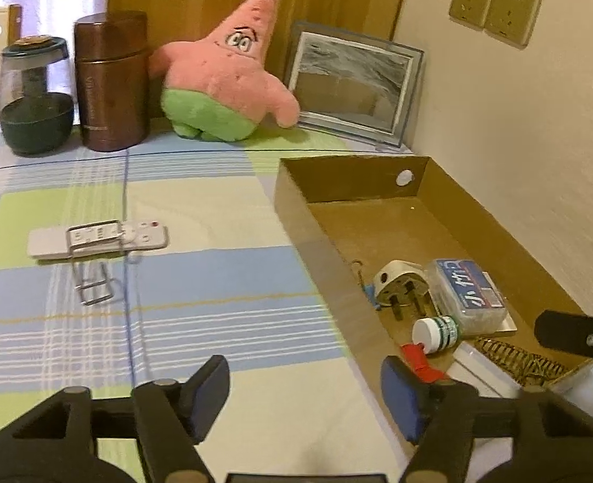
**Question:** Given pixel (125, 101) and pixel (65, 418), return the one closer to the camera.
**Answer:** pixel (65, 418)

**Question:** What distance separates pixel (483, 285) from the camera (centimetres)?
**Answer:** 37.0

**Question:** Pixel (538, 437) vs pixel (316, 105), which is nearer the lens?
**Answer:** pixel (538, 437)

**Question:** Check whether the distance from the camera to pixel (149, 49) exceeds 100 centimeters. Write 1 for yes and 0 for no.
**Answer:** 0

